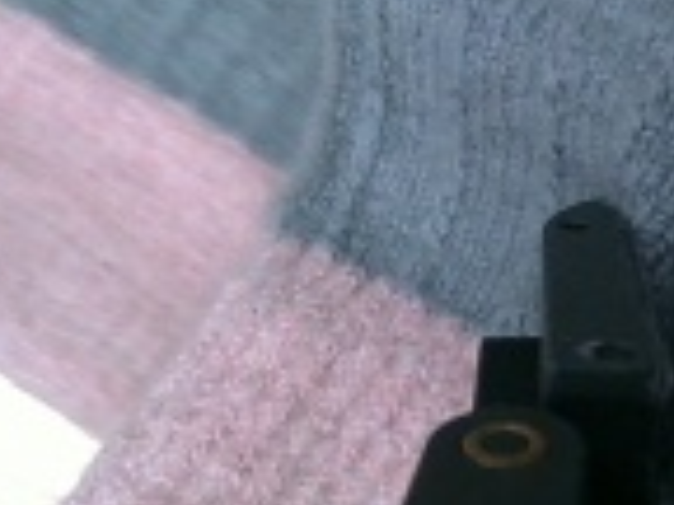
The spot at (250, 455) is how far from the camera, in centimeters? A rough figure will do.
10cm
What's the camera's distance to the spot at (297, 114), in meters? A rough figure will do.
0.17m
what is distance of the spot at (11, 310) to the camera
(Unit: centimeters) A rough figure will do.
18cm
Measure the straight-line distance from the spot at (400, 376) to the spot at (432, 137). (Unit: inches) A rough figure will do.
1in
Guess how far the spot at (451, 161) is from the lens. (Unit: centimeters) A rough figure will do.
10cm
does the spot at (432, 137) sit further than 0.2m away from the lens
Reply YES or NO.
NO
